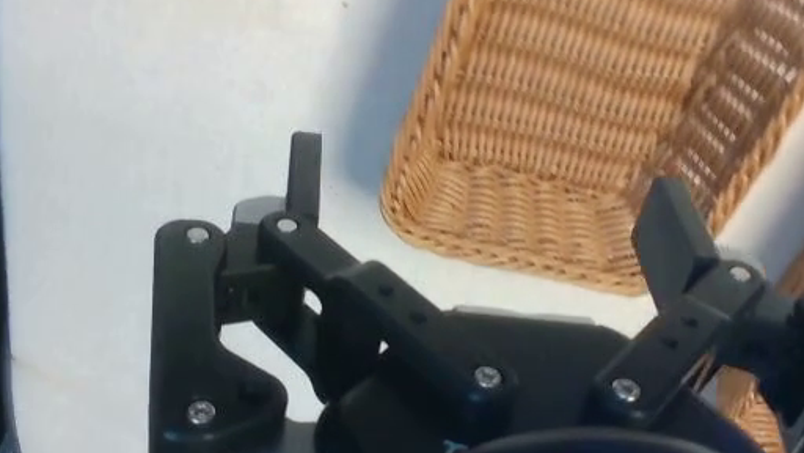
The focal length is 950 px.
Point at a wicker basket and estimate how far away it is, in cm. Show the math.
Position in the image: (617, 51)
Edge pixels: (436, 37), (794, 114)
Size in pixels = sqrt((794 - 436)^2 + (114 - 37)^2) = 366 px
Actual size: about 19.4 cm
Depth = focal length * actual size / size in pixels = 950 * 19.4 / 366 = 50.4 cm
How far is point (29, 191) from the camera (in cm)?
58.1
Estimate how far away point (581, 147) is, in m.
0.570
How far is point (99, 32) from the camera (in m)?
0.517
